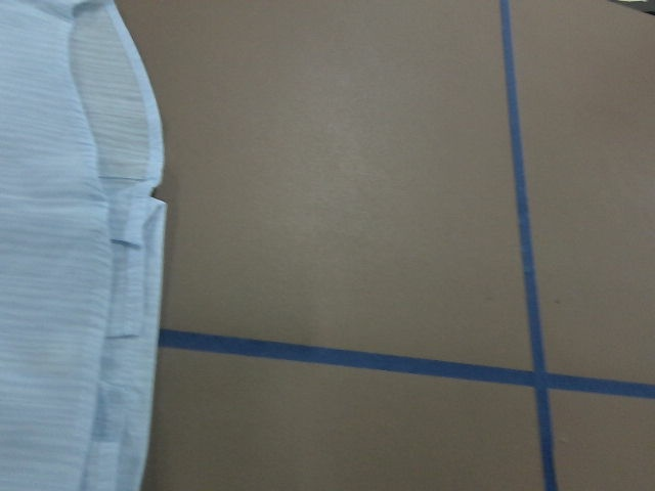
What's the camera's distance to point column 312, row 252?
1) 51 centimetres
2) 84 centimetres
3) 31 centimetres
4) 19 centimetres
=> 3
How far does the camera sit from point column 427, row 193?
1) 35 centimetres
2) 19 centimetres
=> 1
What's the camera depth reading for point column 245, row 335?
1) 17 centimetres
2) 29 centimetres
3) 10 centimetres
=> 2
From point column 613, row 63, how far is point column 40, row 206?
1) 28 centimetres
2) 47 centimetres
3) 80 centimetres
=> 2
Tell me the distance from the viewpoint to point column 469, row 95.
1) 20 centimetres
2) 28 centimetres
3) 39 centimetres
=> 3
